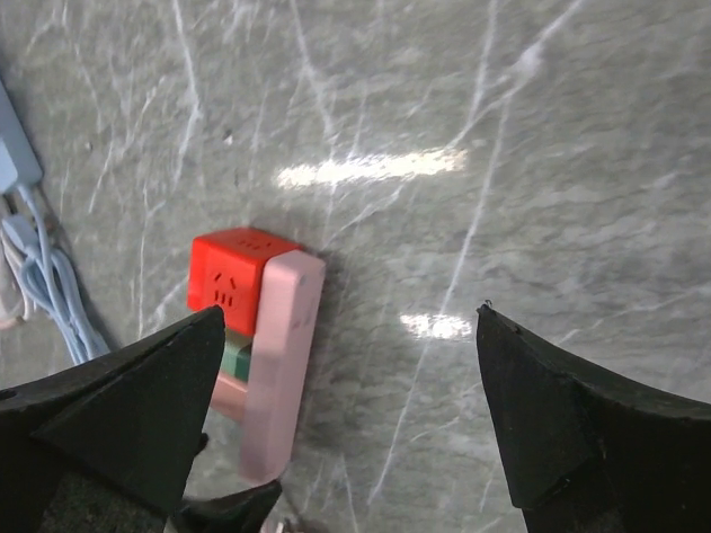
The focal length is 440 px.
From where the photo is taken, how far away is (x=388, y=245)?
1.054 ft

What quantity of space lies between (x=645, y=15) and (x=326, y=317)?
0.280m

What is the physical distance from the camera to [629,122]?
24.5 cm

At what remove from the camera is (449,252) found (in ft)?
0.994

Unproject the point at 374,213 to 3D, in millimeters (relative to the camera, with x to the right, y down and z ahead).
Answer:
(14, -38, 321)

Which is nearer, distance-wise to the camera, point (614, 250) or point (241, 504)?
point (614, 250)

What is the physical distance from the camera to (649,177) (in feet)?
0.807

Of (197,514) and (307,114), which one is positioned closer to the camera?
(197,514)

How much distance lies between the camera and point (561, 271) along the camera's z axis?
0.275 meters

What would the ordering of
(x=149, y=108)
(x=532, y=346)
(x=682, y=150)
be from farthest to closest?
(x=149, y=108), (x=682, y=150), (x=532, y=346)

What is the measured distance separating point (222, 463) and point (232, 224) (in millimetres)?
239

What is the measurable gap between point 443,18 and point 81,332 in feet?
1.459

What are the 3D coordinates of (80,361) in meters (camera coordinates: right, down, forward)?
(-0.294, 0.101, 0.476)

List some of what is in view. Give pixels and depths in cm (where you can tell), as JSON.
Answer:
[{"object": "red socket cube", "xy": [230, 284], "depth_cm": 31.1}, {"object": "pink plug", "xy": [276, 369], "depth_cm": 32.3}, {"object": "blue cable", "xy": [38, 254]}]

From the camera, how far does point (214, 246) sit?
12.30 inches

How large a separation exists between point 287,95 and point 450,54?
12.4cm

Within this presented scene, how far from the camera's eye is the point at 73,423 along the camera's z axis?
2.96 inches

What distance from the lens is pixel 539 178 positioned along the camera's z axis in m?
0.271
